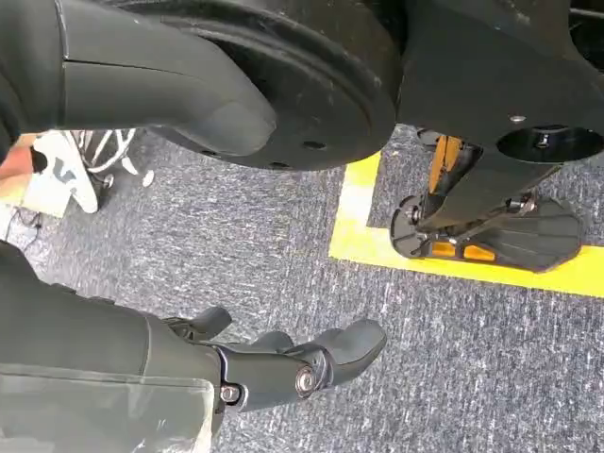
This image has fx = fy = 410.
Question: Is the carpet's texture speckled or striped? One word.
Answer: Speckled

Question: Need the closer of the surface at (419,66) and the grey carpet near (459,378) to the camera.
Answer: the surface at (419,66)

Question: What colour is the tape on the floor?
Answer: The tape is yellow.

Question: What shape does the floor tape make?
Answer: The tape makes an L-shaped corner.

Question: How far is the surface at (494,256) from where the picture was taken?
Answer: 598 millimetres

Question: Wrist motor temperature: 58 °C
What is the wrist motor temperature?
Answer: The wrist motor temperature is 58 °C.

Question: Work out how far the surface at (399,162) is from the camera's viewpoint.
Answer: 735 millimetres

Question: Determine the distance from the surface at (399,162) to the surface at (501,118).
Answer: 529 millimetres

